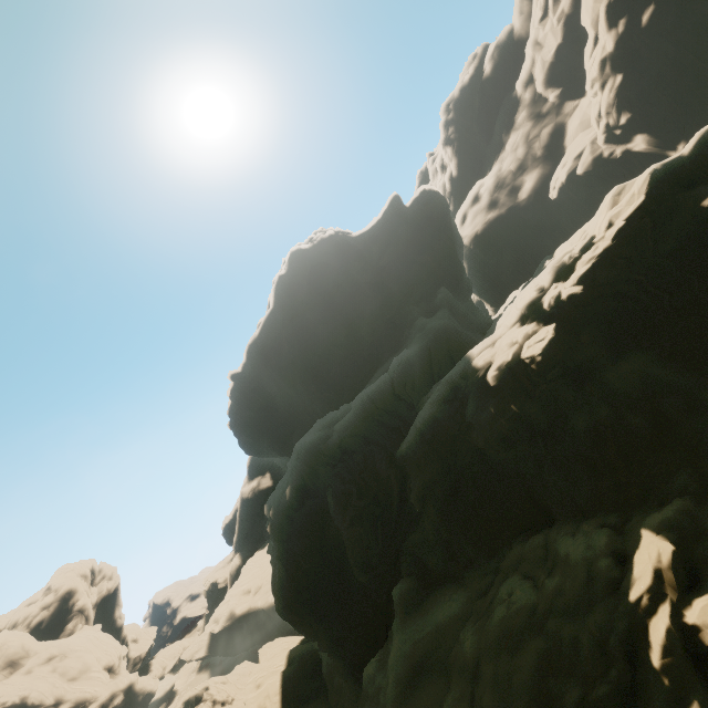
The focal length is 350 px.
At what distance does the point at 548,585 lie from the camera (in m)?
15.8

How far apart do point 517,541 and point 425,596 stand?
772 centimetres

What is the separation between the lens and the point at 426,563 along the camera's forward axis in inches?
970

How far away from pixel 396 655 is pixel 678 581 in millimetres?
15652

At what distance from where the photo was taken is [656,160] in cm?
4869

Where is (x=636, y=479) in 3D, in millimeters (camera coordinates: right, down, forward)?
(12725, 5653, 15938)

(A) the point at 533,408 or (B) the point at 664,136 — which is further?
(B) the point at 664,136

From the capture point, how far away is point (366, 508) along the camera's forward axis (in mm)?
26281

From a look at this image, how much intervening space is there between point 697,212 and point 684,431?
977 cm

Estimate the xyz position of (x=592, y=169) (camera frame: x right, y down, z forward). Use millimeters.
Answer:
(37755, -29170, 56062)

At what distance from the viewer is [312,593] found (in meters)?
28.8

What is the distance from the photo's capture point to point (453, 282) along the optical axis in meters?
49.8

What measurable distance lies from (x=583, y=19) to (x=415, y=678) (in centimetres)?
8218

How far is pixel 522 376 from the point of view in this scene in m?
19.8

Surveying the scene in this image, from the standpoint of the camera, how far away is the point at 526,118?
75.1 metres

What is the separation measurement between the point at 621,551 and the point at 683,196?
1618cm

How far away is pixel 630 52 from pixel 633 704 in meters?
67.4

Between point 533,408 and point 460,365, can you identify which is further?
point 460,365

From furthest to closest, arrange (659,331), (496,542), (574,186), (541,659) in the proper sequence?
(574,186)
(496,542)
(659,331)
(541,659)

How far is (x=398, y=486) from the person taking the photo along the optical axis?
2750 centimetres

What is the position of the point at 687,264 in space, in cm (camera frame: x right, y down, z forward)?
(1594, -426, 1692)

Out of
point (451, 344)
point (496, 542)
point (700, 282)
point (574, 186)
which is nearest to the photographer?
point (700, 282)

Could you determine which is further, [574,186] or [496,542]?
[574,186]
